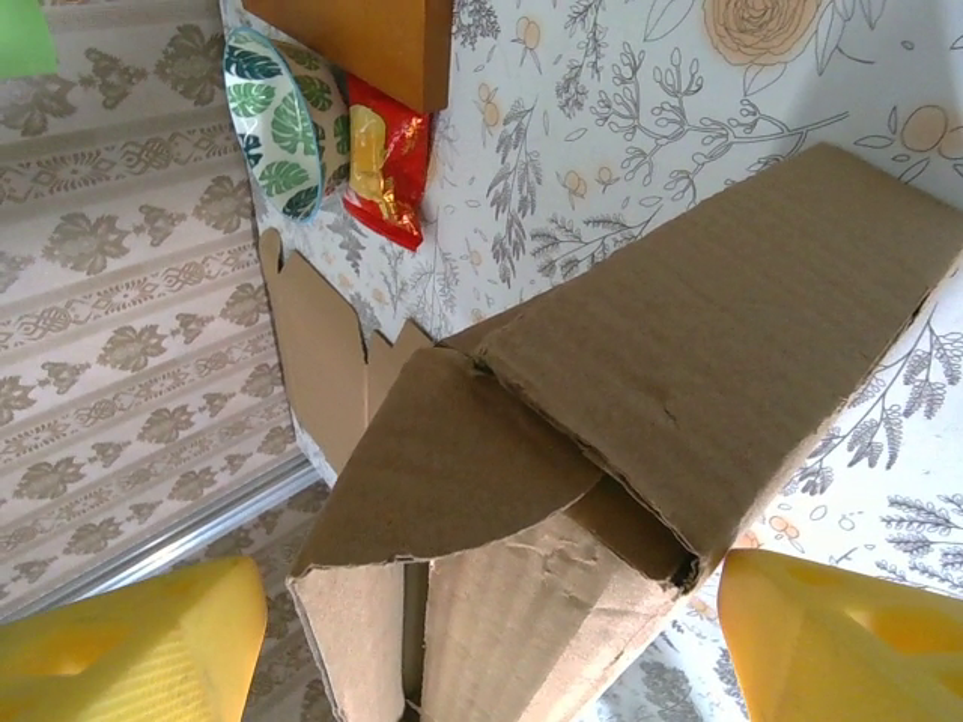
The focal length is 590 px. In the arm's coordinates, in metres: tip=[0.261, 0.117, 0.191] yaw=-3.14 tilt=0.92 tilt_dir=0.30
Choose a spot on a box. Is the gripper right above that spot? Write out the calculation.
Box: pixel (560, 465)
Spot straight below the gripper: (933, 244)
Error right in the picture ≈ -0.003 m
Error up in the picture ≈ 0.013 m, after correcting for the viewing angle (in raw pixels, the point is below the landing spot)
Picture right, in the arm's axes = (cos(yaw), sin(yaw)) = (cos(-3.14), sin(-3.14)) = (-1.000, -0.002)
Picture up, in the arm's axes = (-sin(yaw), cos(yaw)) = (0.002, -1.000)
Move = error right * picture right + error up * picture up = -0.003 * (-1.000, -0.002) + 0.013 * (0.002, -1.000) = (0.003, -0.013) m
Goal = tip + move = (0.261, 0.117) + (0.003, -0.013) = (0.264, 0.104) m
Length of the move = sqrt(0.003^2 + (-0.013)^2) = 0.013 m
Lined up (within 0.02 m)? 0.013 < 0.02, so yes
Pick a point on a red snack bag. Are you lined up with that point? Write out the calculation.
Red snack bag: pixel (388, 134)
Spot straight below the gripper: (933, 244)
Error right in the picture ≈ -0.267 m
Error up in the picture ≈ -0.022 m, after correcting for the viewing angle (in raw pixels, the point is above the landing spot)
Picture right, in the arm's axes = (cos(yaw), sin(yaw)) = (cos(-3.14), sin(-3.14)) = (-1.000, -0.002)
Picture up, in the arm's axes = (-sin(yaw), cos(yaw)) = (0.002, -1.000)
Move = error right * picture right + error up * picture up = -0.267 * (-1.000, -0.002) + (-0.022) * (0.002, -1.000) = (0.267, 0.023) m
Goal = tip + move = (0.261, 0.117) + (0.267, 0.023) = (0.528, 0.140) m
Length of the move = sqrt(0.267^2 + 0.023^2) = 0.268 m
Lined up (within 0.02 m)? 0.268 >= 0.02, so no
